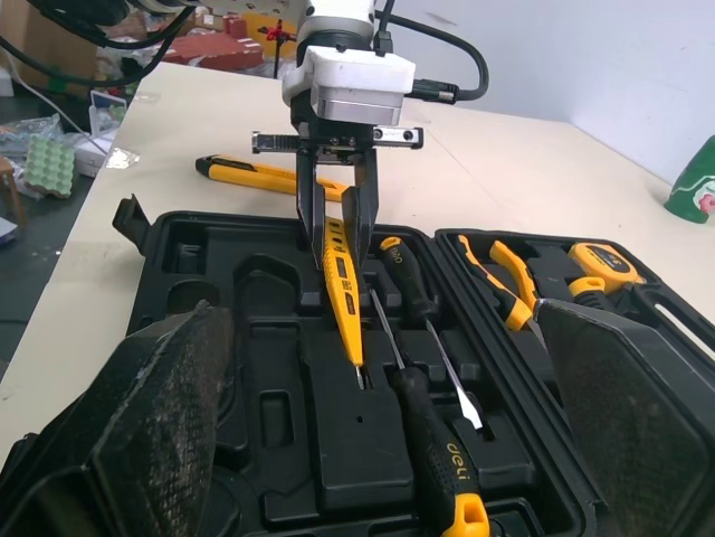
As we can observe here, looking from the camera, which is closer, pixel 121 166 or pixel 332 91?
pixel 332 91

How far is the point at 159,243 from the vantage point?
26.2 centimetres

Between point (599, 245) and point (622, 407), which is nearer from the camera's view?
point (622, 407)

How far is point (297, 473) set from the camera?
0.181 meters

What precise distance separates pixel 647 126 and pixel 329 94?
71.8cm

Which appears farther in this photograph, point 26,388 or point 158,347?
point 26,388

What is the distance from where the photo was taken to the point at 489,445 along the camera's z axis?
0.201m

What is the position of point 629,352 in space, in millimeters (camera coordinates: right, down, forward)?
(42, 13, 67)

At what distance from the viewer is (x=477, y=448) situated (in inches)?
7.81

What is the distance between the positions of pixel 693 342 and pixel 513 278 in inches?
4.73

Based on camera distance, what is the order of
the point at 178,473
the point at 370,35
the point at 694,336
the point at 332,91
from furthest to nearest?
the point at 694,336, the point at 370,35, the point at 332,91, the point at 178,473

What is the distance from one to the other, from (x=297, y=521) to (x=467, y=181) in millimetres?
428

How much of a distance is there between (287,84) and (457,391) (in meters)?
0.195

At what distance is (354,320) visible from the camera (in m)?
0.243

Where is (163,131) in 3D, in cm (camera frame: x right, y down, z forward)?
(-20.2, -14.2, 45.7)

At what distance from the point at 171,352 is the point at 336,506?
0.423 ft

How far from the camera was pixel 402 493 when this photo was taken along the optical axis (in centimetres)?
17.8

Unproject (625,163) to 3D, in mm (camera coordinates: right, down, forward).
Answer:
(438, -171, 717)

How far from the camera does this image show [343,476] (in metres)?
0.175

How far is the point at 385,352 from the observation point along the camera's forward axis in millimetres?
235

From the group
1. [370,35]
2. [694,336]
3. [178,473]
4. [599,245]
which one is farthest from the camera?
[599,245]

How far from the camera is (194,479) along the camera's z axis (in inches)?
2.82

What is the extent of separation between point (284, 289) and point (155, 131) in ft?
0.938
